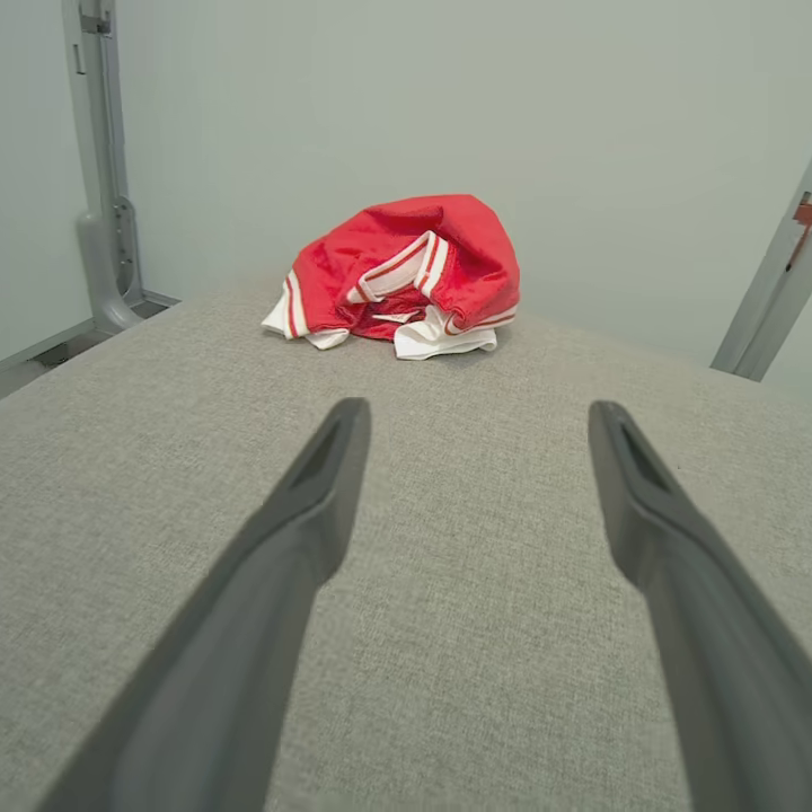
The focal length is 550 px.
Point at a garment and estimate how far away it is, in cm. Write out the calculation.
Pixel: (408, 277)
Opposite edges: (282, 292), (518, 268)
Size in the image = √((518 − 282)² + (292 − 268)²) = 237 px
Physical size ≈ 17.4 cm
Depth = focal length × physical size ÷ size in the image = 550 × 17.4 ÷ 237 = 40.4 cm
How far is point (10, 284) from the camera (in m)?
0.71
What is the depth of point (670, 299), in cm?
76.0
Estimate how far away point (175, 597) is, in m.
0.21
